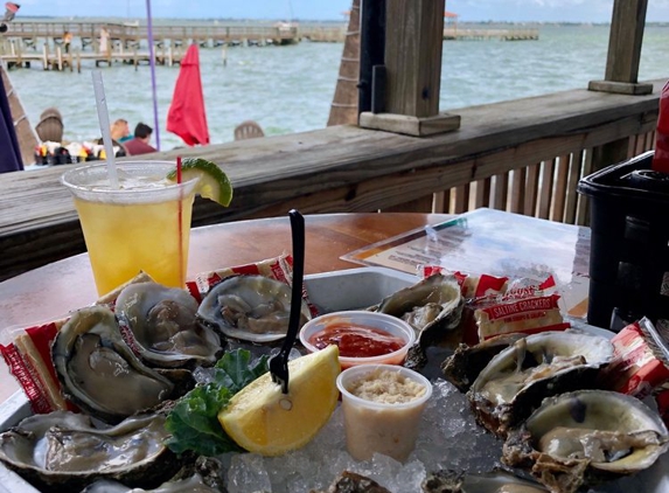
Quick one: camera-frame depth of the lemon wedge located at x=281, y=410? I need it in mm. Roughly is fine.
505 millimeters
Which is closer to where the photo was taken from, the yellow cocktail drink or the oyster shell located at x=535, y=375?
The oyster shell
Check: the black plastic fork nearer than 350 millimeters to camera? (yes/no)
No
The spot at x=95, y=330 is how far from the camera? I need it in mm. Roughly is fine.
572 millimeters
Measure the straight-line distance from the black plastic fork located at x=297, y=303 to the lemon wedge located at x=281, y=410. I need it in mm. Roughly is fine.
58 millimeters
